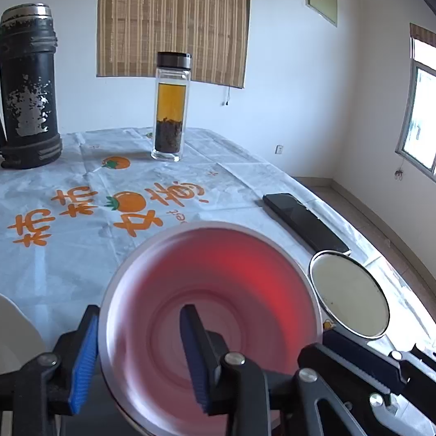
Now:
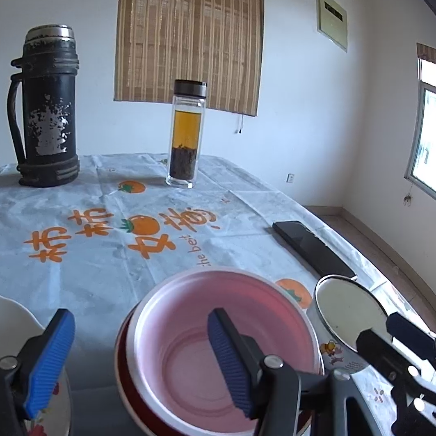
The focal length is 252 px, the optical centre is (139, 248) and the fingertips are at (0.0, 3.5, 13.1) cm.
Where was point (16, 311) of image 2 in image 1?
out of view
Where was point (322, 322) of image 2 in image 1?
[318, 299]
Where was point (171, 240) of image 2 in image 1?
[158, 216]
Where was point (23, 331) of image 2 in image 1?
[7, 323]
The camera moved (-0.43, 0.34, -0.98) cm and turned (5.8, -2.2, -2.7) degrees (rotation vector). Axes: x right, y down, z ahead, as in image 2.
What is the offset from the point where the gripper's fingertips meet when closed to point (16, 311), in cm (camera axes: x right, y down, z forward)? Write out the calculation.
Same point in image 1: out of view, so can't triangulate
Depth by eye ≈ 15.6 cm
Right of the camera ≈ -8.5 cm
Down from the camera ≈ 4.4 cm
From the fingertips = (right, down, depth) - fingertips = (-8.5, 4.4, 15.6) - (0.0, 3.5, 13.1) = (-8.5, 0.9, 2.5) cm
Between the fingers? no
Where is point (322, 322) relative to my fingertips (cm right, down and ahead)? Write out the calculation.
Same point in image 1: (318, 299)
Lens distortion: too large to triangulate
Depth by eye ≈ 15.4 cm
Right of the camera ≈ 14.6 cm
Down from the camera ≈ 5.9 cm
From the fingertips = (right, down, depth) - fingertips = (14.6, 5.9, 15.4) - (0.0, 3.5, 13.1) = (14.6, 2.4, 2.3) cm
Between the fingers? no
